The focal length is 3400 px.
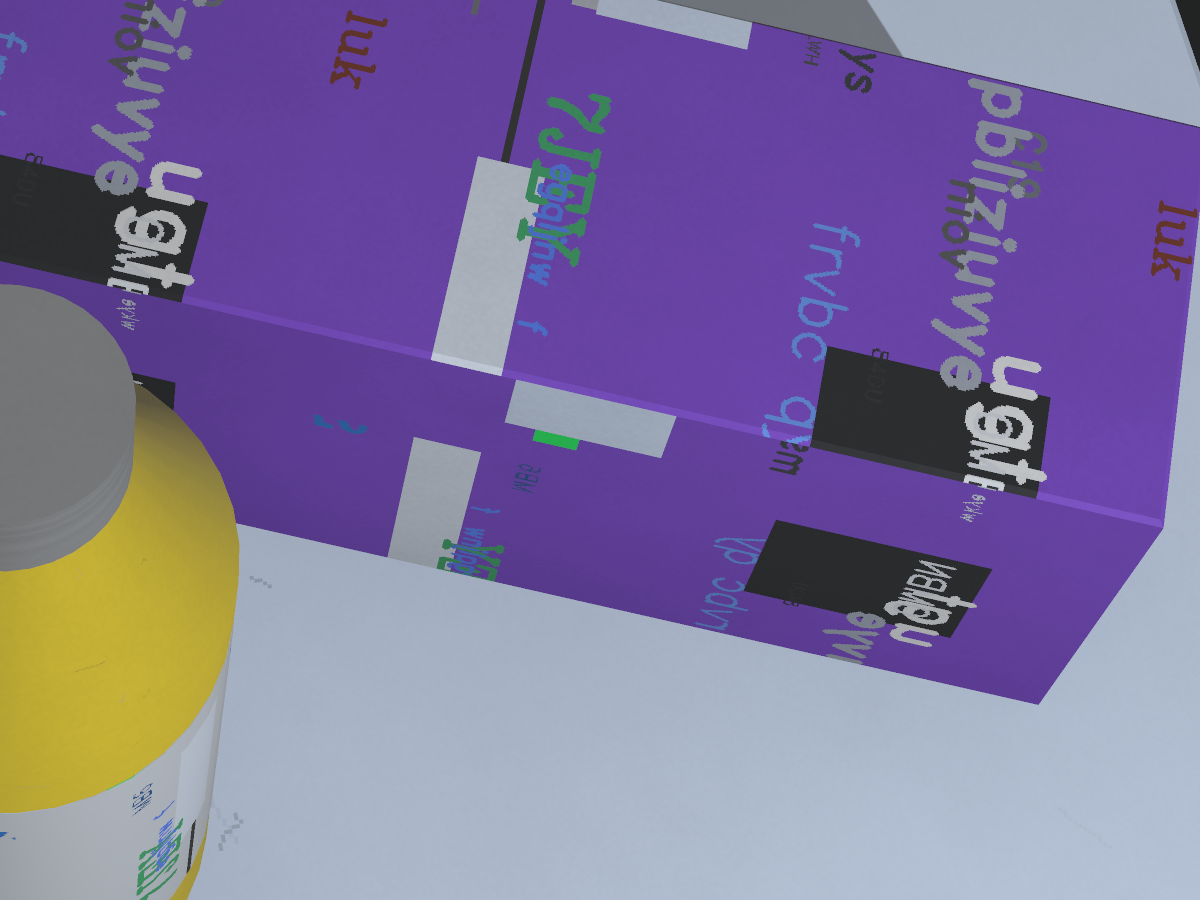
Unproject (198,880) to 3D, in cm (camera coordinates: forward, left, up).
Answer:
(50.2, 5.9, -6.4)

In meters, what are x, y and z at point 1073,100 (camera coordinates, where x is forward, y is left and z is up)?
(0.502, -0.070, 0.052)

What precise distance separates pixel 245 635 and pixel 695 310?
93 millimetres

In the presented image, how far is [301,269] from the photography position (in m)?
0.471

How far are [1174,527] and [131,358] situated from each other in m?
0.176

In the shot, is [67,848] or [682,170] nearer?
[67,848]

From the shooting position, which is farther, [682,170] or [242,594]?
[242,594]

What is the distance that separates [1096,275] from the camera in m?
0.489

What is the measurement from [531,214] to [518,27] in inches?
1.23

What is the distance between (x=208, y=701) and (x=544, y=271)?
85 mm

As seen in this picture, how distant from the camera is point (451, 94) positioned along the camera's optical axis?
487 millimetres

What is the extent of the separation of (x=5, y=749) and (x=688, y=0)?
0.229 metres

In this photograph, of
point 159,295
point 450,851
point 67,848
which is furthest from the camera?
point 450,851

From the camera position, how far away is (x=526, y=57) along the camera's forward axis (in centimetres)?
49.1

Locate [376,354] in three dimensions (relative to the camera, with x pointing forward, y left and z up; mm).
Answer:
(470, 31, 13)

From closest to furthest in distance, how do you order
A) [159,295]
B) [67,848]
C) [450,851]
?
[67,848], [159,295], [450,851]

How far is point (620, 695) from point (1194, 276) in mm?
128

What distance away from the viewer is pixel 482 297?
473 millimetres

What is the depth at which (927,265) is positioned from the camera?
0.486 metres

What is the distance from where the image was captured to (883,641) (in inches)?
20.59

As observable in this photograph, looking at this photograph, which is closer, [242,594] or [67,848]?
[67,848]

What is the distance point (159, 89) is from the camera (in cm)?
48.0

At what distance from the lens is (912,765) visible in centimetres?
52.7
